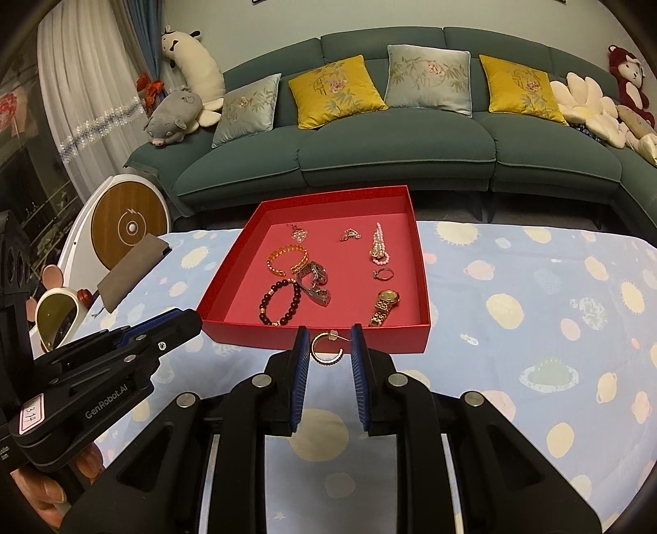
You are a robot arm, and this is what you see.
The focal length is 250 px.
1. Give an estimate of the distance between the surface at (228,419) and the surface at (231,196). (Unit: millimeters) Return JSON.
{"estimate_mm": 1133}
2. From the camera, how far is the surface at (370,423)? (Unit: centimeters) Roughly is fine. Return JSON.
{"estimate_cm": 7}
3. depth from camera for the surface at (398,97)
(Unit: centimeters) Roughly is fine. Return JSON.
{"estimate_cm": 94}
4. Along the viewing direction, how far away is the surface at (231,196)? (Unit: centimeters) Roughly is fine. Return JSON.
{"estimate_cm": 105}
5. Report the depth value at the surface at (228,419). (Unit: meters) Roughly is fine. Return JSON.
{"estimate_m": 0.06}
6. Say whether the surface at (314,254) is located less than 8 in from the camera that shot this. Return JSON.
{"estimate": false}
